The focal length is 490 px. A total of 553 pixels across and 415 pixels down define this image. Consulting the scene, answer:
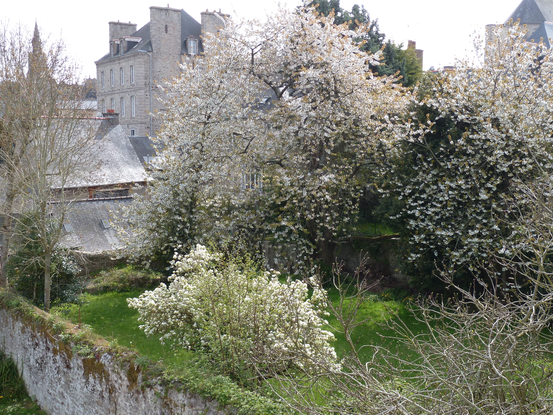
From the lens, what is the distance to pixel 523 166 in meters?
12.5

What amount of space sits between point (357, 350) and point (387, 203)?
553 centimetres

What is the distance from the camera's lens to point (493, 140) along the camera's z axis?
12.6 metres

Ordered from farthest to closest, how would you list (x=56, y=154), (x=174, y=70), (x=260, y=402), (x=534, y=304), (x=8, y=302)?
(x=174, y=70), (x=56, y=154), (x=8, y=302), (x=260, y=402), (x=534, y=304)

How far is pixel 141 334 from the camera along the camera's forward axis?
500 inches

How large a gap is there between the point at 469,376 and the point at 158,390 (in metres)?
4.64

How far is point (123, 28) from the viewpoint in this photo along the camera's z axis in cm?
4774

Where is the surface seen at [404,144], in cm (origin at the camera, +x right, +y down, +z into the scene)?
(384, -189, 1458)

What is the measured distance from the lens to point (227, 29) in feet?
52.5

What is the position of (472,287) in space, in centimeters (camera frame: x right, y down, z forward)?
(583, 238, 1449)

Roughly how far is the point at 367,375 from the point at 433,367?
106 centimetres

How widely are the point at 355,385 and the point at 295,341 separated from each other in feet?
4.20

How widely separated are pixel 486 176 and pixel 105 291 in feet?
41.9

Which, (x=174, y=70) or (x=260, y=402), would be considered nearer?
(x=260, y=402)

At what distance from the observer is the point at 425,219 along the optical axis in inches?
538

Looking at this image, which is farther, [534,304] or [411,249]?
[411,249]

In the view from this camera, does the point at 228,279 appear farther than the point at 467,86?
No

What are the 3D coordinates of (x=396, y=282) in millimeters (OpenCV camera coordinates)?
(3892, 2410, 15772)

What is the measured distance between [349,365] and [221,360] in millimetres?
3188

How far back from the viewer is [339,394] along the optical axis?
6535 millimetres

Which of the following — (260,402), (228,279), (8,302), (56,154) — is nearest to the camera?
(260,402)

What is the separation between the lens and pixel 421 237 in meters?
13.3

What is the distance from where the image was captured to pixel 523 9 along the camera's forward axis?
36.1 m
